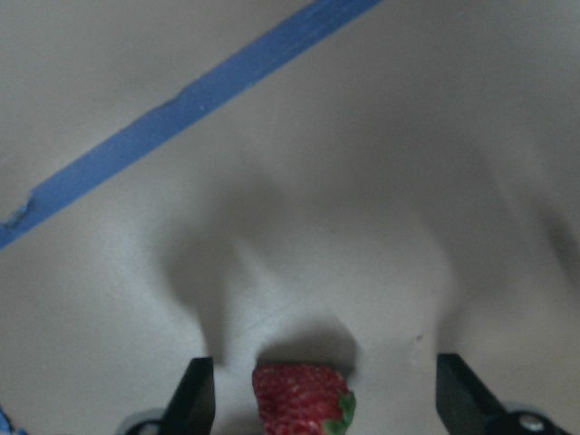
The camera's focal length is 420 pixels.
Measured at the fingertips, my distance to the strawberry is 28 millimeters.
